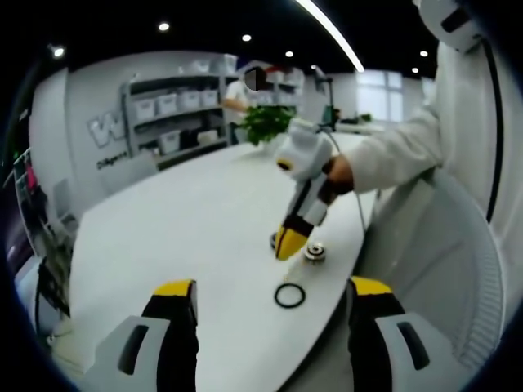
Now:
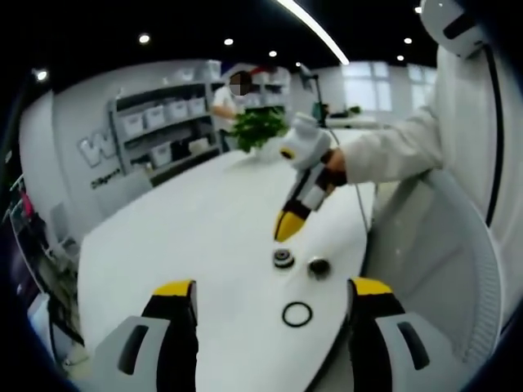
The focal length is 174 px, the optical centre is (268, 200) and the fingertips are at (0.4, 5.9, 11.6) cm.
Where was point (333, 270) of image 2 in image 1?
[329, 258]
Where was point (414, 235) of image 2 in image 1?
[412, 231]
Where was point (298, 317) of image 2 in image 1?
[291, 298]
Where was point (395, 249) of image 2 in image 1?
[393, 245]
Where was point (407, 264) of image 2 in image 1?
[405, 259]
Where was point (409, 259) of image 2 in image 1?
[408, 254]
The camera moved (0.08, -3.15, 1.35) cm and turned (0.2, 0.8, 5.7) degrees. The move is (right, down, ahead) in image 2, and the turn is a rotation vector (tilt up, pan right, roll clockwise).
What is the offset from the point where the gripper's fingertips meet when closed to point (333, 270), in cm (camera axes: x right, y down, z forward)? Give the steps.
Match in image 1: (329, 258)
Lens distortion: too large to triangulate
Estimated depth ~ 28.4 cm
Right of the camera ~ 12.0 cm
Down from the camera ~ 12.8 cm
From the fingertips = (right, down, depth) - fingertips = (12.0, 12.8, 28.4) - (0.4, 5.9, 11.6) = (11.6, 6.9, 16.8) cm
Is that point where the fingertips would close? no
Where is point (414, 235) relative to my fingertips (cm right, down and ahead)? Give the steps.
Match in image 1: (412, 231)
Lens distortion: too large to triangulate
Estimated depth ~ 19.9 cm
Right of the camera ~ 23.3 cm
Down from the camera ~ 5.5 cm
From the fingertips = (right, down, depth) - fingertips = (23.3, 5.5, 19.9) - (0.4, 5.9, 11.6) = (22.9, -0.4, 8.3) cm
Is that point where the fingertips would close? no
